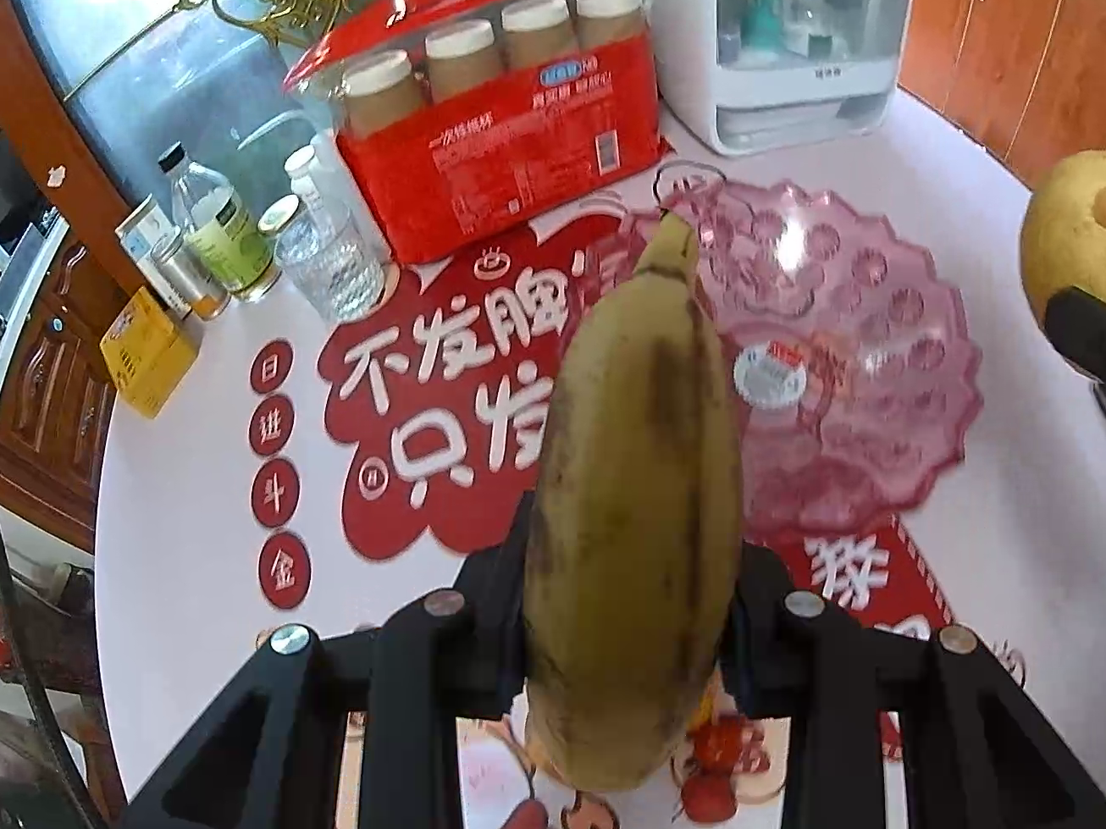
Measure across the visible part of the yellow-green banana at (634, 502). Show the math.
True span ≈ 3.1 cm
Edge pixels: (536, 489), (741, 518)
Apparent span = √((741 − 536)² + (518 − 489)²) = 207 px
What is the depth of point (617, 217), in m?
0.471
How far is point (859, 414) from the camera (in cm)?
33.1
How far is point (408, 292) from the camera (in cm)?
44.8
